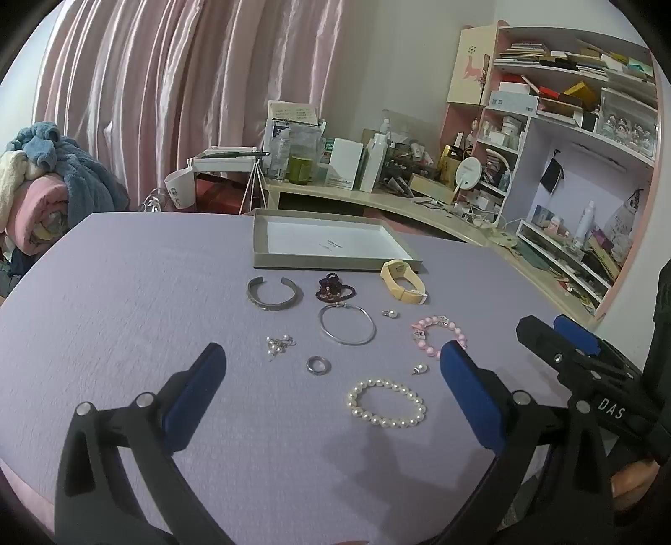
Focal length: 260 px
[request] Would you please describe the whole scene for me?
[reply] Several pieces of jewellery, including bracelets and a ring, are spread out on a cloth-covered table in front of an open tray. Behind it are a curtain, a cluttered desk and shelves full of assorted items. Dark gripper jaws with blue pads reach in from the bottom of the view.
[request] I want to know how far the lilac tablecloth located at 126,294 is from the shallow grey box tray located at 327,229. Use m.
[reply] Around 0.412 m, point to point.
[request] For the log: distance between the point at 532,211 and the grey cuff located at 274,294? Use m.
[reply] My estimate is 1.218 m.
[request] please estimate depth for the point at 243,315
Use m.
[reply] 0.293 m or so.
[request] At what distance from the camera does the shallow grey box tray located at 327,229 appear? Use m.
[reply] 0.552 m.
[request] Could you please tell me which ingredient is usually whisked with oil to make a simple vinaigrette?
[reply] Vinegar
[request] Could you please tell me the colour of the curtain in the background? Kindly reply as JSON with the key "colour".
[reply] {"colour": "pink"}
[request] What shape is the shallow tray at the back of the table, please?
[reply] Rectangular
